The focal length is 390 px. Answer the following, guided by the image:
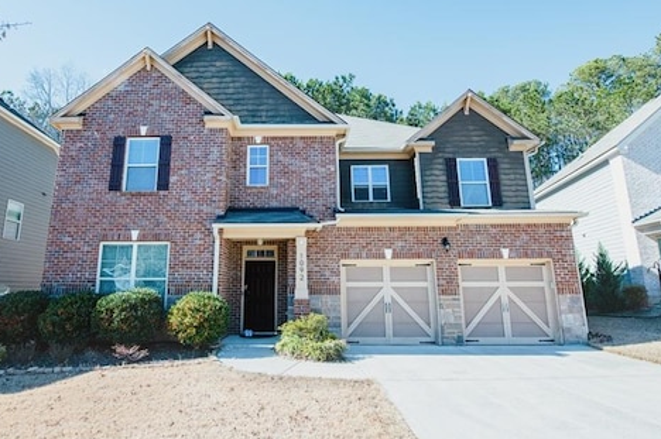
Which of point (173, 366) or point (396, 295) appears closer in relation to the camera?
point (173, 366)

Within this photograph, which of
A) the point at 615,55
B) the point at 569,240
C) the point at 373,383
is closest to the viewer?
the point at 373,383

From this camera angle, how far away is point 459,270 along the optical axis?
11.7 meters

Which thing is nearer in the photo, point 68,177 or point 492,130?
point 68,177

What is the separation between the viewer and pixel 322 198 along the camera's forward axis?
39.8 ft

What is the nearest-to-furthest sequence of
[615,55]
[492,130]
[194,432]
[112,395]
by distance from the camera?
[194,432], [112,395], [492,130], [615,55]

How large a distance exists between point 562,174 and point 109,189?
2087 cm

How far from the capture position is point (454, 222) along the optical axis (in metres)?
11.6

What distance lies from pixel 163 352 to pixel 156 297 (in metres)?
1.31

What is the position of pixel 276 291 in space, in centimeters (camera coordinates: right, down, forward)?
(-170, 217, 1177)

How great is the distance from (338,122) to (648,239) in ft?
42.9

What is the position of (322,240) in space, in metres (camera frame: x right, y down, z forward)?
(-0.28, 0.59, 11.30)

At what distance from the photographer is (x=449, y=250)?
11.6 m

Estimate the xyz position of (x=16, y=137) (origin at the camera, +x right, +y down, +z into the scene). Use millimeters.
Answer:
(-12081, -3156, 13574)

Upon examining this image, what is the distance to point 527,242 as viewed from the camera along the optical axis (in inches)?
467

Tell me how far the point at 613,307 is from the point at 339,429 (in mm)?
15894

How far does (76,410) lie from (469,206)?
11.9 meters

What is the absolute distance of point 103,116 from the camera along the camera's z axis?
11.0 m

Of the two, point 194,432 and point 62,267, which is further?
point 62,267

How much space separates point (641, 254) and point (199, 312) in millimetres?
16660

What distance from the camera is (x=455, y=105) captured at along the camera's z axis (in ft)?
45.8

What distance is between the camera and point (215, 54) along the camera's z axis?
513 inches

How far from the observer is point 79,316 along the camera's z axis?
333 inches
